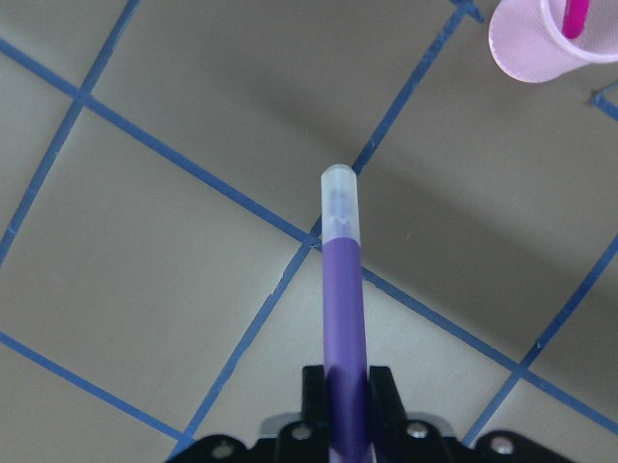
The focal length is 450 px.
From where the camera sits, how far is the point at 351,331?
0.16 m

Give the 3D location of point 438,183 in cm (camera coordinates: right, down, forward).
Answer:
(11.0, -4.1, 39.1)

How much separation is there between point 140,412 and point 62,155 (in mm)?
275

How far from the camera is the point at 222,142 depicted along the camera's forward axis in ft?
1.30

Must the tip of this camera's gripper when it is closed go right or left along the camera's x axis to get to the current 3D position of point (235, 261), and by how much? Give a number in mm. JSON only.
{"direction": "left", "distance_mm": 86}

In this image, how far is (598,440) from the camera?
44.0 cm

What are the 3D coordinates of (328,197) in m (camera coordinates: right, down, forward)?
(0.007, -0.015, 0.199)

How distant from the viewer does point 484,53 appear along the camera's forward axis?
36.2cm

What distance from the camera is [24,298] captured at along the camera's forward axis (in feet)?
1.48

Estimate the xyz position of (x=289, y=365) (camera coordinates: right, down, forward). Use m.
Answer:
(-0.024, 0.135, 0.447)

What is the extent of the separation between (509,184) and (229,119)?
0.25 metres

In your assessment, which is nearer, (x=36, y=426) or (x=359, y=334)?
(x=359, y=334)

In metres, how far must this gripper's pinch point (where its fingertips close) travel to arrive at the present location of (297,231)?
0.26

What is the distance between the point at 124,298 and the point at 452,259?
0.32 m

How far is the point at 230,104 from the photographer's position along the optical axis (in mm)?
388

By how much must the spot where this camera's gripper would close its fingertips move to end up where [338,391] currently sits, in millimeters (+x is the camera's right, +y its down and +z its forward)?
(-4, -7, -16)

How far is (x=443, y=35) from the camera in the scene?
0.36 metres

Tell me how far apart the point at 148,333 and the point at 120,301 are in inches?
1.67

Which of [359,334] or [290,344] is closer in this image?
[359,334]

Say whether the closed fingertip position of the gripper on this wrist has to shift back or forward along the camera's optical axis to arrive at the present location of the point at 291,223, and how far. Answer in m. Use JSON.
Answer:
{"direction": "forward", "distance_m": 0.250}

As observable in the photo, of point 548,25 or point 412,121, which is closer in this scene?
point 548,25

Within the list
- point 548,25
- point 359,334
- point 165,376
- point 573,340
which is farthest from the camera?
point 165,376

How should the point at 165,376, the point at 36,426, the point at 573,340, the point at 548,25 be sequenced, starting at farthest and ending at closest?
the point at 36,426 > the point at 165,376 > the point at 573,340 > the point at 548,25

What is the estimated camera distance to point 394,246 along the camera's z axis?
408 millimetres

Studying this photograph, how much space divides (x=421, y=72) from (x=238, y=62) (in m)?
0.15

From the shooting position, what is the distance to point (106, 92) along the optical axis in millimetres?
394

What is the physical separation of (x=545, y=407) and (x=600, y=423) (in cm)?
5.7
